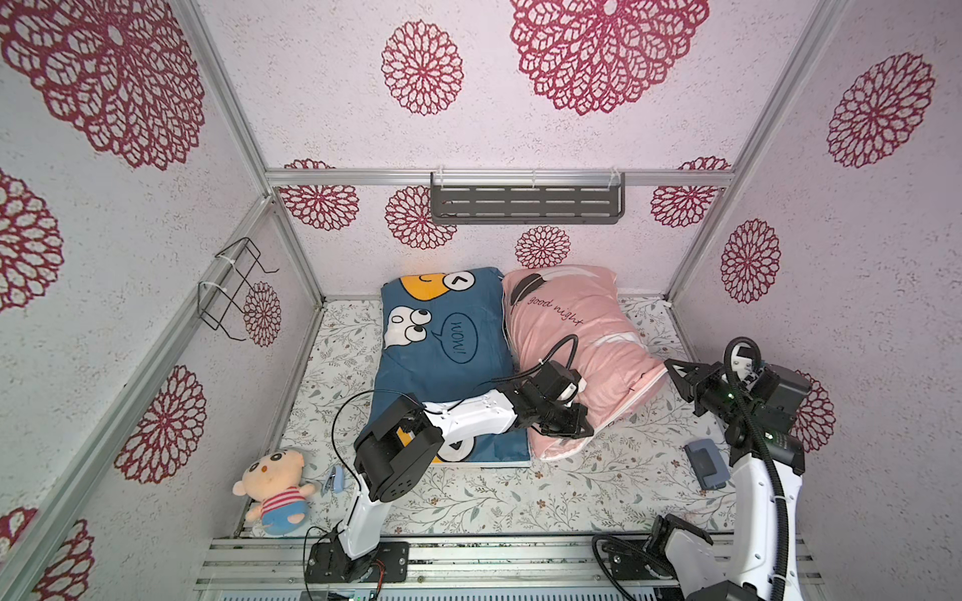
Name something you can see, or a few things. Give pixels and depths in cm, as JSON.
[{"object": "plush doll toy", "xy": [273, 479], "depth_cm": 78.0}]
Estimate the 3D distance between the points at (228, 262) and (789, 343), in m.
1.228
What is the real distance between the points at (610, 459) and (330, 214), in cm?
97.9
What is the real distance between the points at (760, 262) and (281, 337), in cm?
126.6
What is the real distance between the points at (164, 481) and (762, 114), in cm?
142.9
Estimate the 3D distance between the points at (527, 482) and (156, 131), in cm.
99.3
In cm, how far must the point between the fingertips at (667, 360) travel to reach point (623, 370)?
9.1
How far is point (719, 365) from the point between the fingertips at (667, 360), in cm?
11.0
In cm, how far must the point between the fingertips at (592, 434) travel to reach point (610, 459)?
12.5
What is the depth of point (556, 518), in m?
0.813
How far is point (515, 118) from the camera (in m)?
0.859
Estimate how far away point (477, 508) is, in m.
0.825
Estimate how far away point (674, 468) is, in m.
0.885
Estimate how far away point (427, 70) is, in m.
0.784
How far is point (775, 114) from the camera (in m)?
0.823
